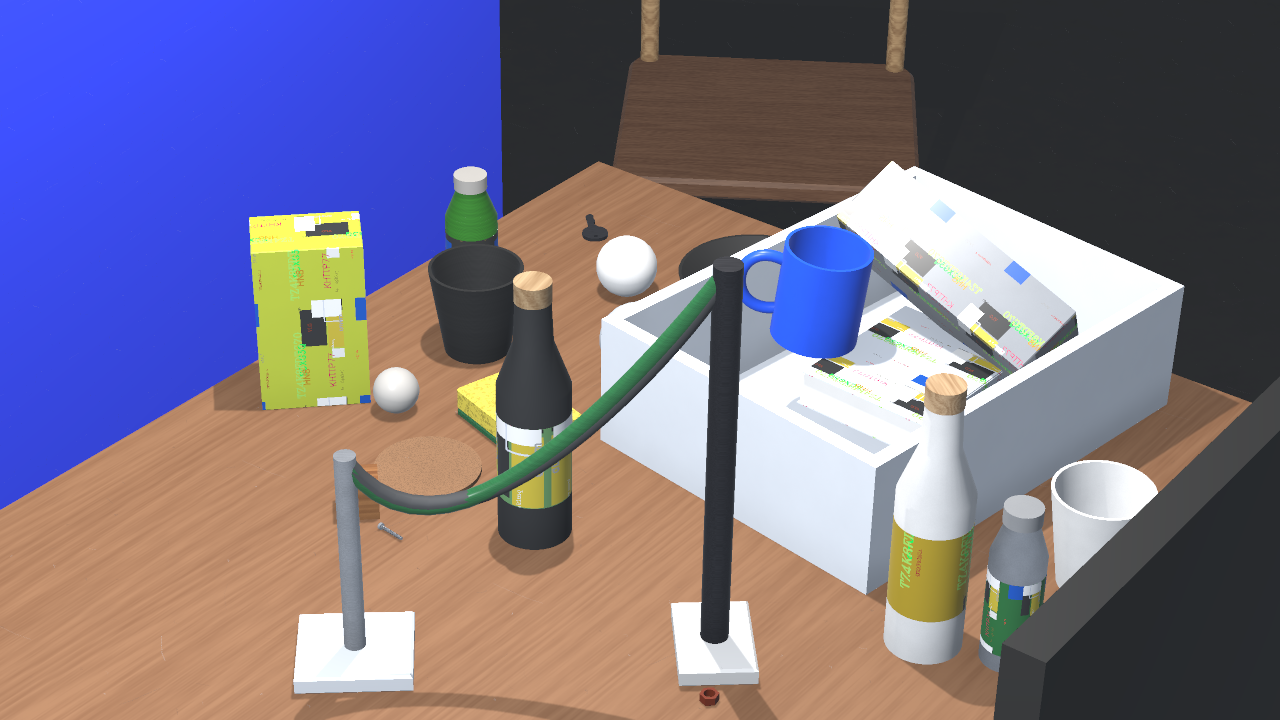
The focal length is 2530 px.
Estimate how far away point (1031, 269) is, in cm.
225.7
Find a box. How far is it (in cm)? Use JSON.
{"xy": [310, 309], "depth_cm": 214.1}
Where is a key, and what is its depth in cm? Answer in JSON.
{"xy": [594, 230], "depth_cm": 246.1}
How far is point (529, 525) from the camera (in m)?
2.01
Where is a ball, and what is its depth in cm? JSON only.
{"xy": [396, 390], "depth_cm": 216.1}
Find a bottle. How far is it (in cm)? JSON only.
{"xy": [533, 420], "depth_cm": 195.5}
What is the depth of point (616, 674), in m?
1.89
